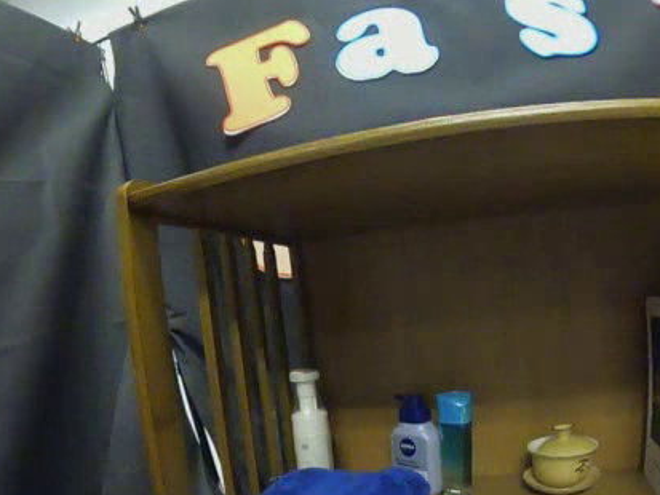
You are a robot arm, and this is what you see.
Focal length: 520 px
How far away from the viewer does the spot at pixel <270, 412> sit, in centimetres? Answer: 54.8
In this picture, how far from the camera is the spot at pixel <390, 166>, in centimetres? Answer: 40.2
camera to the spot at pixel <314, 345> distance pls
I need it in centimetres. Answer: 72.3
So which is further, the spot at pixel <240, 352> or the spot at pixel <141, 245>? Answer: spot at pixel <240, 352>
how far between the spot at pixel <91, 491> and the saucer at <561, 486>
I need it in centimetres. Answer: 91.8
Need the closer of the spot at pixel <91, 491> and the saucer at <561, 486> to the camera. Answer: saucer at <561, 486>
